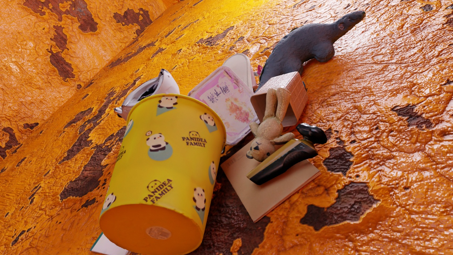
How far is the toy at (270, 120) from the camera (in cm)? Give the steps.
Edges: (271, 88), (262, 161)
Physical size across the line of sight ≈ 14.8 cm
Apparent size = sqrt((271 - 262)^2 + (161 - 88)^2) = 74 px
Focal length ≈ 320 px
Depth = focal length * physical size / apparent size = 320 * 14.8 / 74 = 64.0 cm
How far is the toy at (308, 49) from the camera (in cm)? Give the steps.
Edges: (263, 66), (364, 16)
Physical size across the line of sight ≈ 30.4 cm
Apparent size = sqrt((364 - 263)^2 + (66 - 16)^2) = 113 px
Depth = focal length * physical size / apparent size = 320 * 30.4 / 113 = 86.1 cm
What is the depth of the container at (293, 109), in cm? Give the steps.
Edges: (250, 99), (307, 99)
Physical size across the line of sight ≈ 13.1 cm
Apparent size = 307 - 250 = 57 px
Depth = focal length * physical size / apparent size = 320 * 13.1 / 57 = 73.5 cm
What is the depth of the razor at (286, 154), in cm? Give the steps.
Edges: (259, 185), (318, 127)
Physical size across the line of sight ≈ 15.6 cm
Apparent size = sqrt((318 - 259)^2 + (185 - 127)^2) = 83 px
Depth = focal length * physical size / apparent size = 320 * 15.6 / 83 = 60.1 cm
